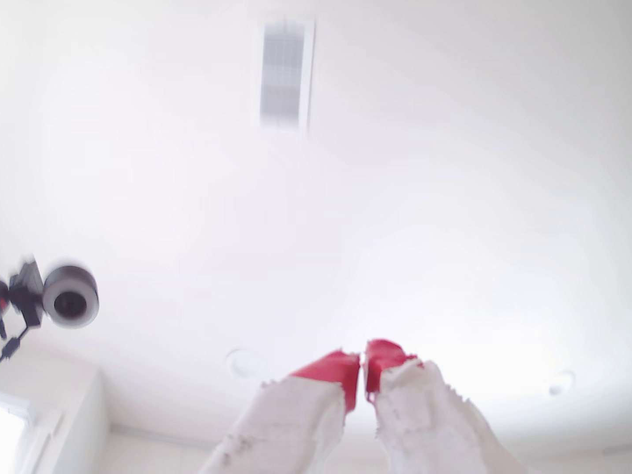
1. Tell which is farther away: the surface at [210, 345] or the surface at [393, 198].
surface at [210, 345]
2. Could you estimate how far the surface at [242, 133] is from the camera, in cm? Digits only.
100.8
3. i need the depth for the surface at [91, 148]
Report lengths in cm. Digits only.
102.1
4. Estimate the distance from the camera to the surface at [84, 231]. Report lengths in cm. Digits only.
111.5
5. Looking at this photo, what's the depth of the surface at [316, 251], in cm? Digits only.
112.3
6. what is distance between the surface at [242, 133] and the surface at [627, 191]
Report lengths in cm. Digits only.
84.3
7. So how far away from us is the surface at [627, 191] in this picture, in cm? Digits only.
102.3
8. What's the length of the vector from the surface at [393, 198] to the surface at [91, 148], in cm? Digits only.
62.6
